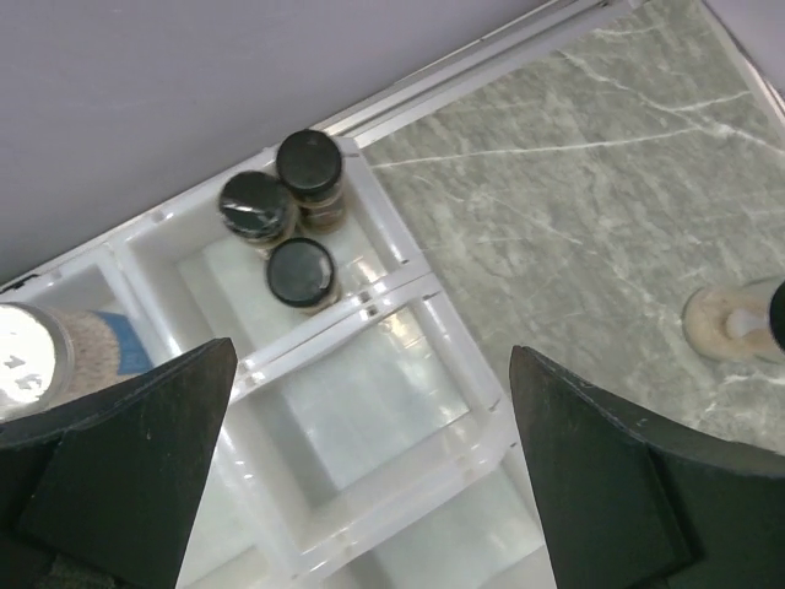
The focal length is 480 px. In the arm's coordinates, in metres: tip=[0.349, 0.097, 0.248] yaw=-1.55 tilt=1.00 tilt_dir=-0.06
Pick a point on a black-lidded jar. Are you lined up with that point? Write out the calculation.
Black-lidded jar: pixel (309, 160)
Spot straight below the gripper: (352, 352)
Error right in the image ≈ -0.030 m
Error up in the image ≈ 0.113 m
Image right, in the arm's axes = (cos(yaw), sin(yaw)) = (cos(-1.55), sin(-1.55)) = (0.021, -1.000)
Image up, in the arm's axes = (-sin(yaw), cos(yaw)) = (1.000, 0.021)
Move = error right × image right + error up × image up = -0.030 × (0.021, -1.000) + 0.113 × (1.000, 0.021) = (0.112, 0.032) m
Goal = tip + move = (0.349, 0.097) + (0.112, 0.032) = (0.461, 0.129) m
Distance to move = √(0.112² + 0.032²) = 0.116 m
Lined up (within 0.02 m)? 0.116 ≥ 0.02, so no
